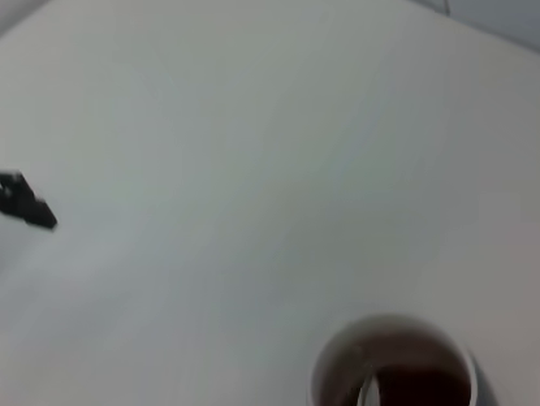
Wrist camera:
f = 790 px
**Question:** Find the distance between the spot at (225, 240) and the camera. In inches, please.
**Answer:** 22.2in

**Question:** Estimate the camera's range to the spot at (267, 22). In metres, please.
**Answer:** 0.700m

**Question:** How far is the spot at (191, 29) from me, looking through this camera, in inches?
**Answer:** 28.7in

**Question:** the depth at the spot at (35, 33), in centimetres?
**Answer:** 80.6cm

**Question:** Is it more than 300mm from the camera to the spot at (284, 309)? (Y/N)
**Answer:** Y

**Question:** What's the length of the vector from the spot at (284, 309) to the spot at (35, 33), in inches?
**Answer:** 18.0in

